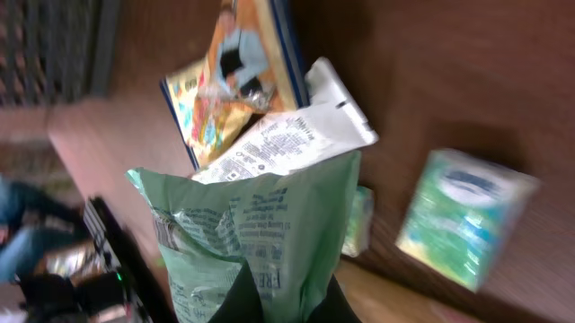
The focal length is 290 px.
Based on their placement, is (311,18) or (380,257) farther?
(311,18)

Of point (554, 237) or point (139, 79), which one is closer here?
point (554, 237)

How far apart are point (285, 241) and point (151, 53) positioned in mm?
448

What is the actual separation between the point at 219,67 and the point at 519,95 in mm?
210

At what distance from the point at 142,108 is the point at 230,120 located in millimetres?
259

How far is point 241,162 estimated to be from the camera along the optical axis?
10.73 inches

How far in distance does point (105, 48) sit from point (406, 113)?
49.4 centimetres

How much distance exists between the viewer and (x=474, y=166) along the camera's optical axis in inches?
6.71

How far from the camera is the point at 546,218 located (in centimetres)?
17.5

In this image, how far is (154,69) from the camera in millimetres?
431

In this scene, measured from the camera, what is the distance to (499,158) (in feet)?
0.61

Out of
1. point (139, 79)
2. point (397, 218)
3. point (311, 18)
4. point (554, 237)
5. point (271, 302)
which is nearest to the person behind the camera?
point (271, 302)

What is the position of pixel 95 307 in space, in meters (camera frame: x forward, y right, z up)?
(0.439, -0.288, -0.224)

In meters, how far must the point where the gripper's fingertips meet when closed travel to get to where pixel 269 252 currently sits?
0.03

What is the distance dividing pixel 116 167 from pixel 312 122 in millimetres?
454

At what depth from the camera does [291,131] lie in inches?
9.39

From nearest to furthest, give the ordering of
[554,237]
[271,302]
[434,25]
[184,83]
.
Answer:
[271,302] < [554,237] < [434,25] < [184,83]

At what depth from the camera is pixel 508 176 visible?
160mm

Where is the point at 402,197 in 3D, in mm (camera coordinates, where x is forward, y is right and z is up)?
(226, 91, -29)

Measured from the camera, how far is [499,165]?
0.19m

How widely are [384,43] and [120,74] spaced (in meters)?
0.45

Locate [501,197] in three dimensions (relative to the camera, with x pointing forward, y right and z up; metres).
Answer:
(0.159, 0.119, -0.021)

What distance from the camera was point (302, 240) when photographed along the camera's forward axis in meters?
0.07

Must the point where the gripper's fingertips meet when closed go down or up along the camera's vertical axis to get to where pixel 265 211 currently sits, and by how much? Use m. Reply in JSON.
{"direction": "up", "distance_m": 0.021}

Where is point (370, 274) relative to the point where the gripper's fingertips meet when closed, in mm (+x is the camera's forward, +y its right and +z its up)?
(137, 69, -57)

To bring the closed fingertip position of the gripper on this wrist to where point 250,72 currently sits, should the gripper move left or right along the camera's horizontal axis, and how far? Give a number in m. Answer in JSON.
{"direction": "left", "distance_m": 0.027}

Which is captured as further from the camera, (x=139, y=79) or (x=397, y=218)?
(x=139, y=79)
